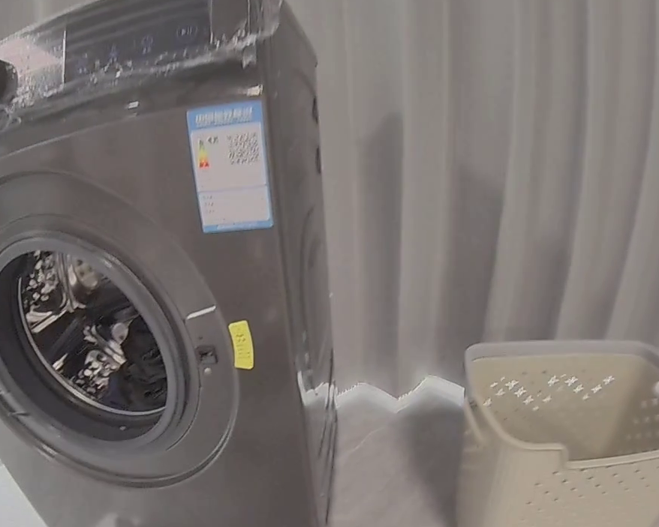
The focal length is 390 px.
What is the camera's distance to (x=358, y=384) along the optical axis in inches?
41.28

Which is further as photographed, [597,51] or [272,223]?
[597,51]

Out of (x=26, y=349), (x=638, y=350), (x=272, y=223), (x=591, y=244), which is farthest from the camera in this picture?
(x=591, y=244)

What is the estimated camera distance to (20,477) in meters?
0.526

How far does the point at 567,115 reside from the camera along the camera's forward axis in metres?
0.803

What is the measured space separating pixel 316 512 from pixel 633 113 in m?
1.087

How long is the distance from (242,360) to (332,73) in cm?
67.6

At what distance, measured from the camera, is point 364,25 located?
2.592ft

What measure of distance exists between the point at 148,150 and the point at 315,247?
28.3 cm

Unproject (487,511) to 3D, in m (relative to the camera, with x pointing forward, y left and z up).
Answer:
(0.450, -0.227, -0.342)

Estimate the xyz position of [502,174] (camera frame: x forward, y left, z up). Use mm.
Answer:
(852, -388, 214)

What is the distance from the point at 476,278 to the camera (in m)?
0.941

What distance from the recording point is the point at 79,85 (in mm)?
320

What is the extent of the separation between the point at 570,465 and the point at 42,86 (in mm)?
711

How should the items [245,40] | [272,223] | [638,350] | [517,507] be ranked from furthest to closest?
1. [638,350]
2. [517,507]
3. [272,223]
4. [245,40]

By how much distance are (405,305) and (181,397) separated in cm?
64.1

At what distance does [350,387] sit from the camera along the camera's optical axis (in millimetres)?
1047

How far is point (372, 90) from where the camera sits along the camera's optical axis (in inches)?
32.60

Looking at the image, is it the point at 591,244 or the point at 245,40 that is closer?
the point at 245,40

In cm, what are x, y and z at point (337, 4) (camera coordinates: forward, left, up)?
(77.6, -1.4, 55.3)

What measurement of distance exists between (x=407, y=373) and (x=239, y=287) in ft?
2.496

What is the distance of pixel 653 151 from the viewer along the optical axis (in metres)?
0.782

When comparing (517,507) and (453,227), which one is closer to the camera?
(517,507)
